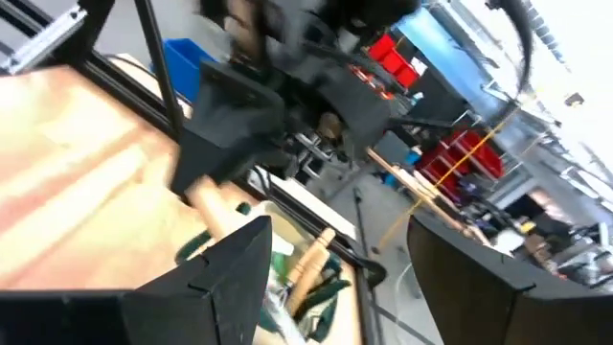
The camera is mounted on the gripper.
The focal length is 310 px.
remaining stroke from fingertips to the pale wooden tool handle at x=320, y=244 (centimeters): 26.4
